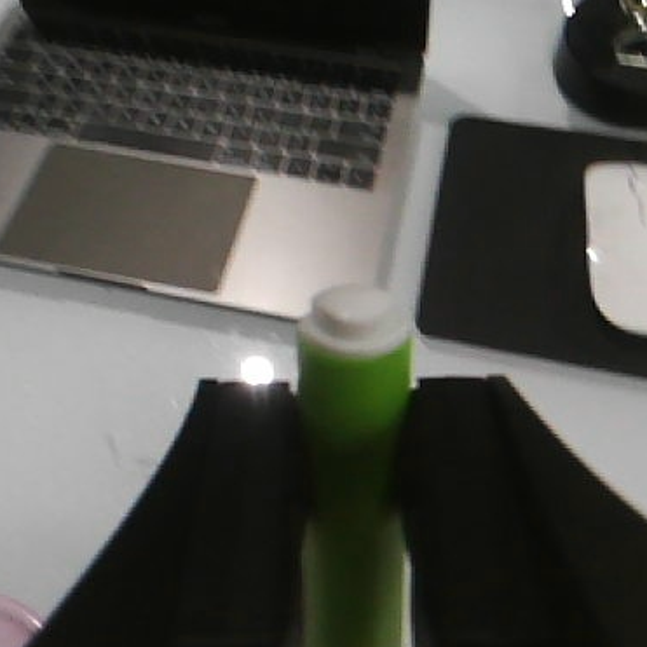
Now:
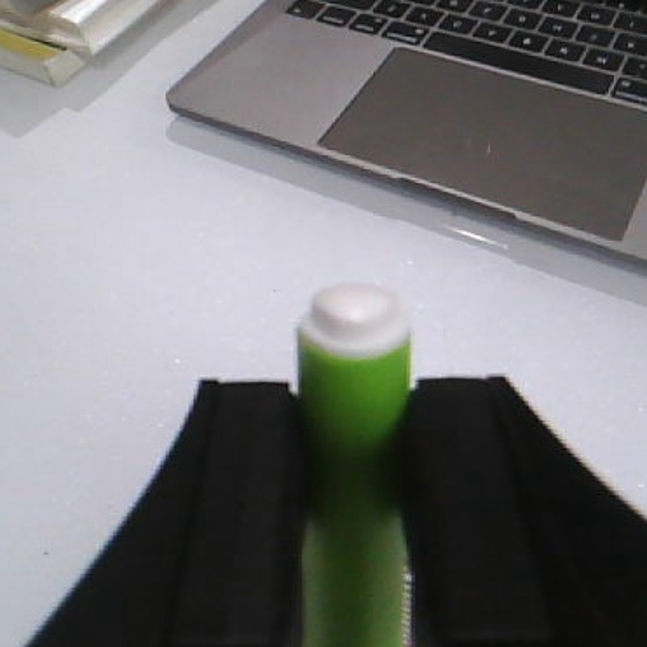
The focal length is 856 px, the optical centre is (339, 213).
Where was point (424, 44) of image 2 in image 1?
[75, 137]
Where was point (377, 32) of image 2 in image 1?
[36, 130]
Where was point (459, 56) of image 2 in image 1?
[103, 144]
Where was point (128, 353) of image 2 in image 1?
out of view
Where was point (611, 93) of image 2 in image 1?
[216, 159]
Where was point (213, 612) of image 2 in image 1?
on the gripper
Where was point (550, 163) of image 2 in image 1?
[171, 233]
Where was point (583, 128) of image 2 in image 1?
[196, 197]
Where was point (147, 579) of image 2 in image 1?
on the gripper
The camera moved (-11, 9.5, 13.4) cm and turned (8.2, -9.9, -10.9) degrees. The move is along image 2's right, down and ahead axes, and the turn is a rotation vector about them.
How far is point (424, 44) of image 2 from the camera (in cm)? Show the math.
Match in image 1: (75, 137)
Lens distortion: small
With the camera's turn undone = (75, 137) rotated by (-8.2, 9.9, 10.9) degrees = (237, 227)
Parallax in x = 237 - 424 = -187 px
Pixels from centre = 237 - 339 = -102 px
Depth = (focal length * move right - pixels from centre * move ahead) / parallax = (856 * (-11) - (-102) * 13.4) / (-187) = (-9416 - (-1366.8)) / (-187) = -8049.2 / (-187) = 43.0 cm
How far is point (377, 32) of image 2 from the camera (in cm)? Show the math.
Match in image 1: (36, 130)
Lens distortion: small
With the camera's turn undone = (36, 130) rotated by (-8.2, 9.9, 10.9) degrees = (204, 214)
Parallax in y = 214 - 32 = 182 px
Pixels from centre = 214 - 213 = 1 px
Depth = (focal length * move down - pixels from centre * move ahead) / parallax = (856 * 9.5 - 1 * 13.4) / 182 = (8132 - 13.4) / 182 = 8118.6 / 182 = 44.6 cm
